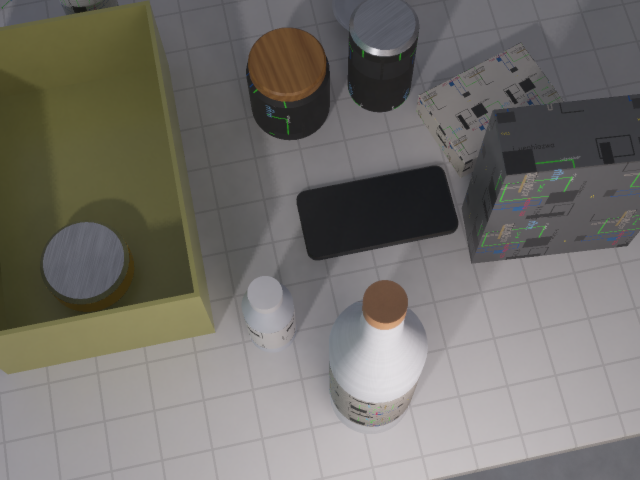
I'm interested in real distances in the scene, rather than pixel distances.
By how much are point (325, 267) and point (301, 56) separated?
205 millimetres

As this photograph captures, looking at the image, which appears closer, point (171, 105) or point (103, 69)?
point (171, 105)

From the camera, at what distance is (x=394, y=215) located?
1004mm

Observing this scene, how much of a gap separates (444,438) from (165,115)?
392 mm

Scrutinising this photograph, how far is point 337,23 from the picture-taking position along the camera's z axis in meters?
1.090

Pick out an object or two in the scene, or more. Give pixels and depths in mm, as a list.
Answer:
- box (555, 180): 814 mm
- bottle (375, 359): 734 mm

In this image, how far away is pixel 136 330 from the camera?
3.003 feet

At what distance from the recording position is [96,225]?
0.973 m

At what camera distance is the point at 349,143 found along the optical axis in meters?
1.041

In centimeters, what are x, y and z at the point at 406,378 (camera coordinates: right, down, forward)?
(6.5, 10.4, 76.0)

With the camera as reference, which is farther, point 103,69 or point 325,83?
point 103,69

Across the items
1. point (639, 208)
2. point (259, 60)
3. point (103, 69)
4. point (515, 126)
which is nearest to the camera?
point (515, 126)

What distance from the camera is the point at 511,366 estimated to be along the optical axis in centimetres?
95.9

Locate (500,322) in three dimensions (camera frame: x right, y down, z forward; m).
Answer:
(0.173, 0.079, 0.974)

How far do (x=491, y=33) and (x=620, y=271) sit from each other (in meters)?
0.290

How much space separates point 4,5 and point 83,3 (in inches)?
6.92

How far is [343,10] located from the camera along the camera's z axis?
3.573 feet

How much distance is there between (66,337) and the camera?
0.893 m
